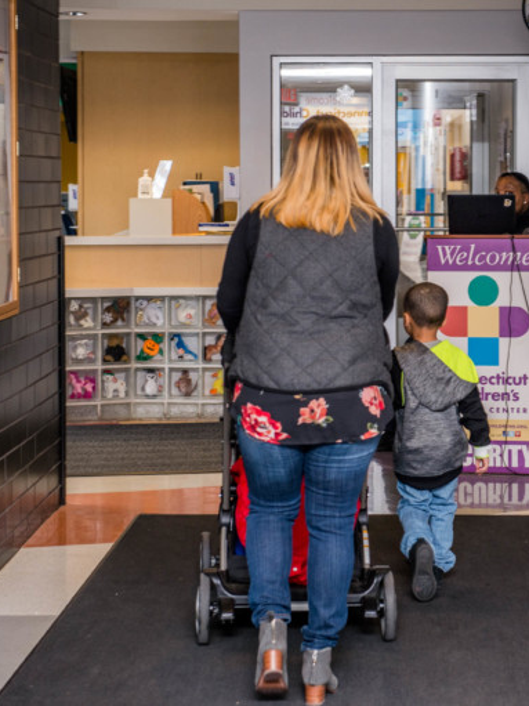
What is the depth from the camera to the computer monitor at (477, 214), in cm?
598.8
